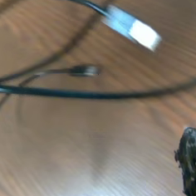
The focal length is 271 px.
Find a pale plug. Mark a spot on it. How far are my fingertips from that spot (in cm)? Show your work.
Where the fingertips would meet: at (63, 161), depth ≈ 9.5 cm
Pale plug: at (134, 31), depth ≈ 34.6 cm
Forward = object depth - fingertip depth = 34.6 - 9.5 = 25.1 cm
Right of the fingertips ≈ 9.1 cm
Down from the fingertips ≈ -7.4 cm
Distance = √(forward² + right² + down²) = √(25.1² + 9.1² + (-7.4)²) = 27.7 cm
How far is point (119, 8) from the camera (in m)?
0.373
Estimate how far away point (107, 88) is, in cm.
33.9
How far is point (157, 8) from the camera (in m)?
0.344
